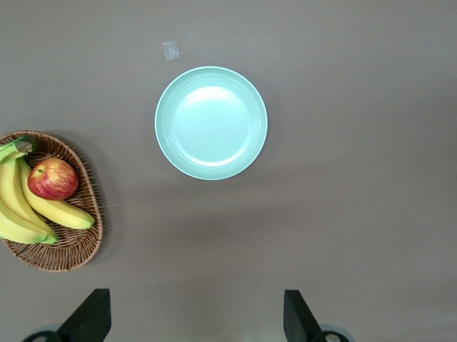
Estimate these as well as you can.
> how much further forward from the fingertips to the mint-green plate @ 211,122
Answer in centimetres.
Approx. 38.1 cm.
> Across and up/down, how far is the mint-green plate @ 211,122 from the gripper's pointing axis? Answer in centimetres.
0.1 cm right / 14.2 cm up.
